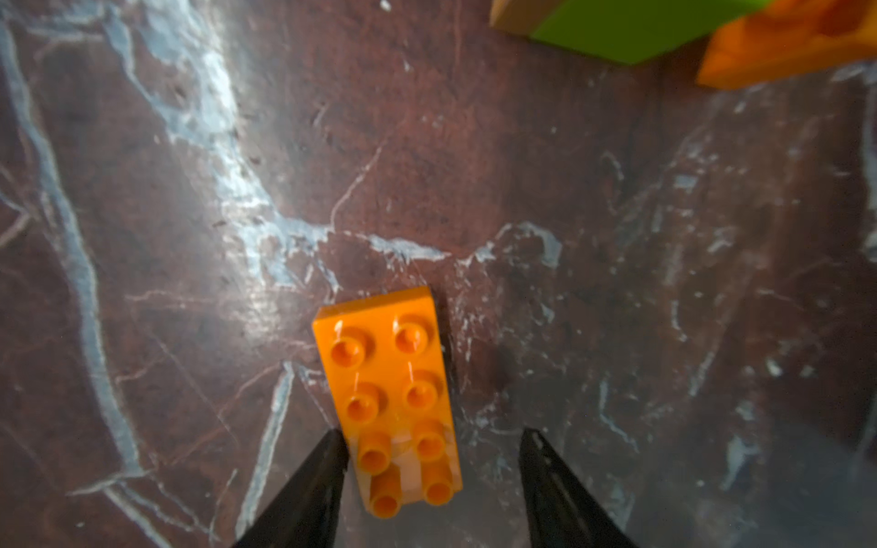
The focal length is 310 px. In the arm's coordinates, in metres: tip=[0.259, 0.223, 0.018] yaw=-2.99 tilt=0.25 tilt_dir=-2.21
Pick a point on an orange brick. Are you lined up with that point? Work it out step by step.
Orange brick: at (389, 380)
Going straight down, the gripper lands at: (433, 445)
Offset right in the image ≈ -0.012 m
Offset up in the image ≈ 0.025 m
Image right, in the arm's axes = (cos(yaw), sin(yaw)) = (cos(-2.99), sin(-2.99)) = (-0.989, -0.151)
Image up, in the arm's axes = (-sin(yaw), cos(yaw)) = (0.151, -0.989)
Move = offset right × image right + offset up × image up = -0.012 × (-0.989, -0.151) + 0.025 × (0.151, -0.989) = (0.016, -0.023) m
Goal = tip + move = (0.259, 0.223) + (0.016, -0.023) = (0.275, 0.200) m
Length of the move = √(0.016² + (-0.023)²) = 0.028 m
Lined up (within 0.02 m)? 0.028 ≥ 0.02, so no
